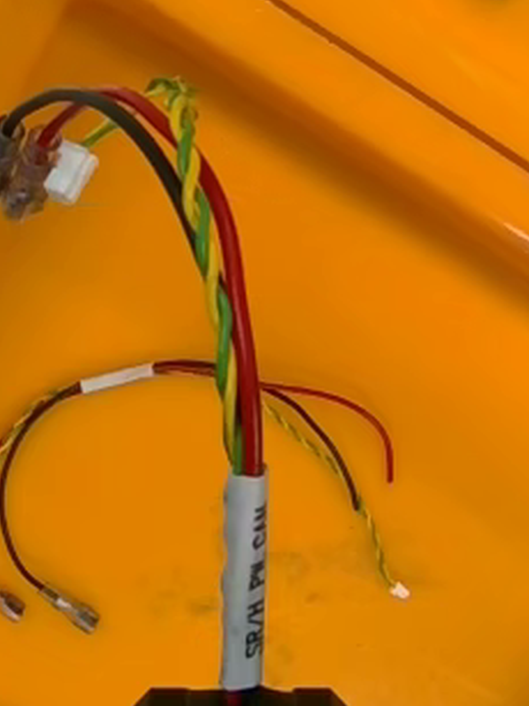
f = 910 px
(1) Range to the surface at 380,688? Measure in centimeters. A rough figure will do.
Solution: ~34 cm
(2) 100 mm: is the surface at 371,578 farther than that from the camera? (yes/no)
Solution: yes
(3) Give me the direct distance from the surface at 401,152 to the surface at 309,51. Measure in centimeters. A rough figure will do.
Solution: ~3 cm
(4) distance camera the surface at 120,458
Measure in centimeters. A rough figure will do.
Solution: ~30 cm
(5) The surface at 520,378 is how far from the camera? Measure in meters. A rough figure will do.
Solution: ~0.30 m
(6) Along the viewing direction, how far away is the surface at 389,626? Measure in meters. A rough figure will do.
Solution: ~0.33 m
